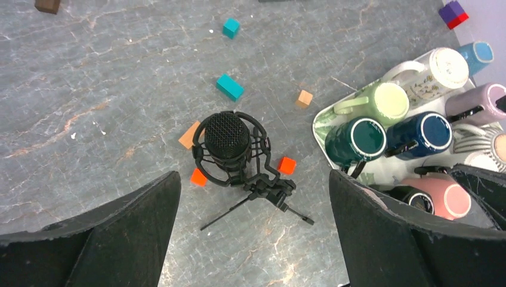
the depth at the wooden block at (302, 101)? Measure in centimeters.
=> 51.5 centimeters
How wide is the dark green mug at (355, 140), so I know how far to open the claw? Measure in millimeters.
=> 108 millimeters
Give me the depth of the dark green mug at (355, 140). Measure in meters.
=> 0.448 meters
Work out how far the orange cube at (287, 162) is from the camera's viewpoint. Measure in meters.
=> 0.482 meters
